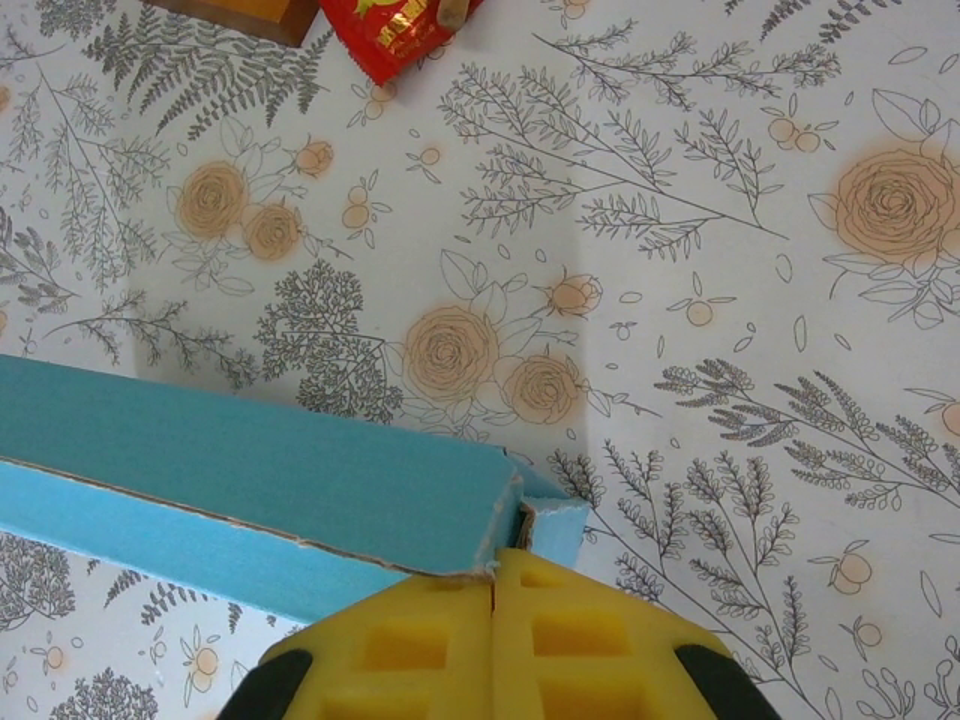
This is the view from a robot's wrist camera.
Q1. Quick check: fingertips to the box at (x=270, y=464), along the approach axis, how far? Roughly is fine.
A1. 0.01m

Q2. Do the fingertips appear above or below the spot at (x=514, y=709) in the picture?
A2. above

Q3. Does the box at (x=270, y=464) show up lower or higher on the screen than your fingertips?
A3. higher

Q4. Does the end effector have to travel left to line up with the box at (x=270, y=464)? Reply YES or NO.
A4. YES

